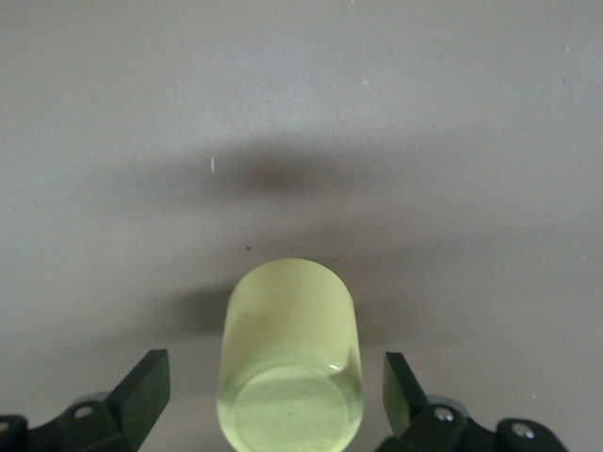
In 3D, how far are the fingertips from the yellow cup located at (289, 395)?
approx 34 millimetres

